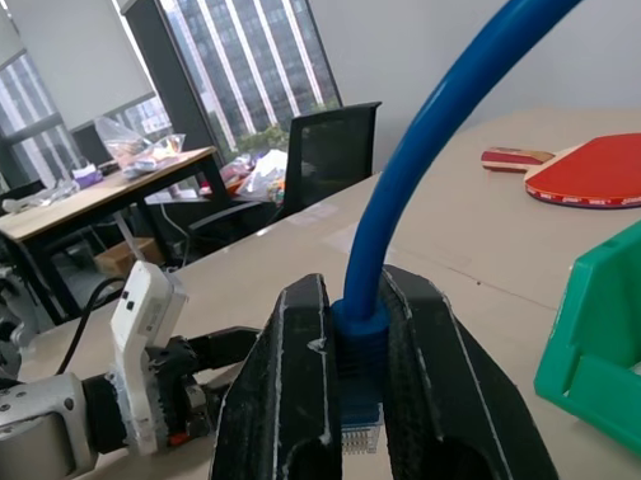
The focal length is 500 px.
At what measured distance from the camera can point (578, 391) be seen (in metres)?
0.216

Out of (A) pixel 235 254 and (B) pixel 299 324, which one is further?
(A) pixel 235 254

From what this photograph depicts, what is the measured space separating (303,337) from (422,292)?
2.1 centimetres

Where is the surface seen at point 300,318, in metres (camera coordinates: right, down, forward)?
(-0.003, 0.011, 0.073)

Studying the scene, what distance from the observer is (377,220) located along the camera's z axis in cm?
7.1

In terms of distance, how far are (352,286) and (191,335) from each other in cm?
41.9

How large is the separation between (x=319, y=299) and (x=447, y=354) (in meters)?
0.021

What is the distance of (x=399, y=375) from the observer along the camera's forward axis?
0.233 ft

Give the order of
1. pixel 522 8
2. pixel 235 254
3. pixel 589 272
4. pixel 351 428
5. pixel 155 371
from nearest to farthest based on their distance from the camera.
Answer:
pixel 522 8 → pixel 351 428 → pixel 589 272 → pixel 155 371 → pixel 235 254

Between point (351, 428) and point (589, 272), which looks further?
point (589, 272)

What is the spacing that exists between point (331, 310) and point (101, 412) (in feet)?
0.895

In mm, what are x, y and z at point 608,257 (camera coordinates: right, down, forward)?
(127, 8, 226)

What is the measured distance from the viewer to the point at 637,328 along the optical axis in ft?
0.771

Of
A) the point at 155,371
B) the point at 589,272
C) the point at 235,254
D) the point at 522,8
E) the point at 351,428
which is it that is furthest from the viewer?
the point at 235,254

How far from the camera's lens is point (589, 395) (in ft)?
0.695

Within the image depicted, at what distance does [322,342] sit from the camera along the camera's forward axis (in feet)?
0.227

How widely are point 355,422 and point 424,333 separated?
0.028 m

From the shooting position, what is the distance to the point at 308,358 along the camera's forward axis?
0.217 feet

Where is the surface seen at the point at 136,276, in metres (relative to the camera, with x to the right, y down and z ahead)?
(-0.113, 0.022, 0.305)

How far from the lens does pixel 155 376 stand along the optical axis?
1.010 feet

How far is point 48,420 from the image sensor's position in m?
0.280

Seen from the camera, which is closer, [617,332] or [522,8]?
[522,8]
